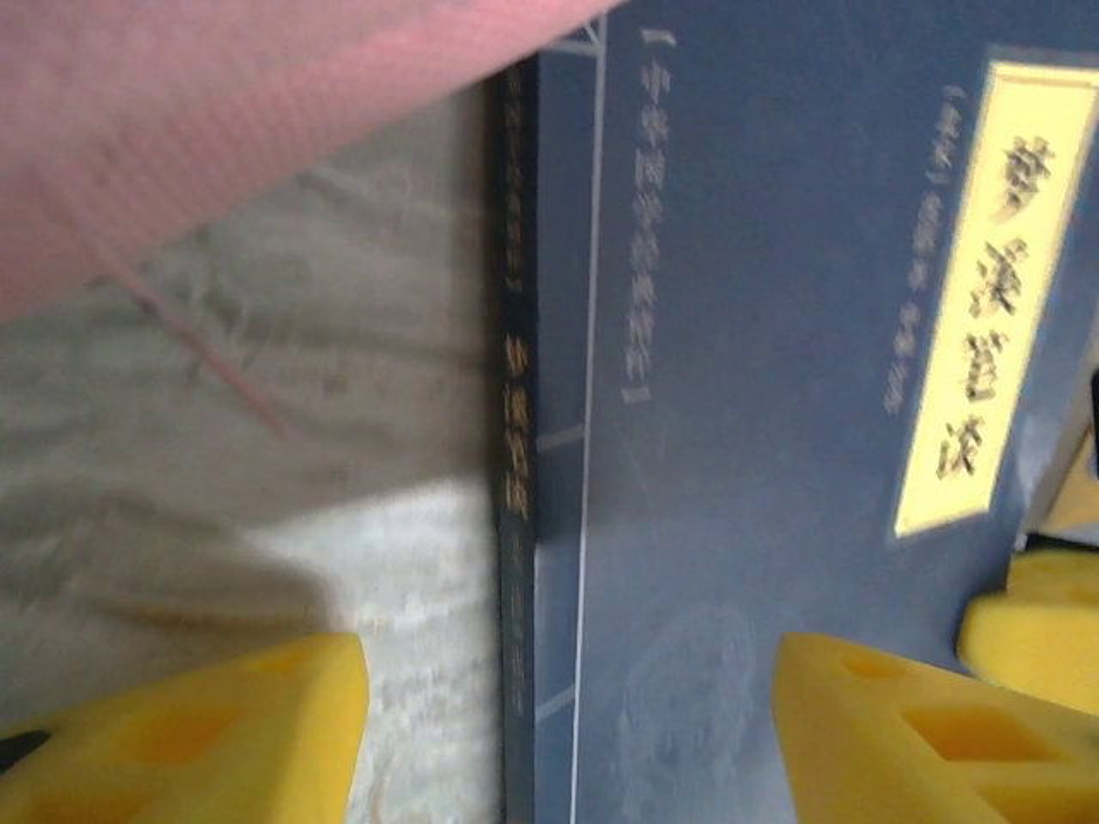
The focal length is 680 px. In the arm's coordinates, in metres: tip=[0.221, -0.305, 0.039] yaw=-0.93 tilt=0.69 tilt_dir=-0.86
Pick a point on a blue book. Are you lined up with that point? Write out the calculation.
Blue book: at (799, 266)
Spot straight below the gripper: (489, 597)
Error right in the image: about 0.052 m
Error up in the image: about 0.047 m
Image right, in the arm's axes = (cos(yaw), sin(yaw)) = (cos(-0.93), sin(-0.93)) = (0.598, -0.802)
Image up, in the arm's axes = (-sin(yaw), cos(yaw)) = (0.802, 0.598)
Move = error right * image right + error up * image up = 0.052 * (0.598, -0.802) + 0.047 * (0.802, 0.598) = (0.069, -0.014) m
Target = tip + move = (0.221, -0.305) + (0.069, -0.014) = (0.290, -0.319) m
Length of the move = sqrt(0.069^2 + (-0.014)^2) = 0.070 m
Lined up (within 0.02 m)? 0.070 >= 0.02, so no
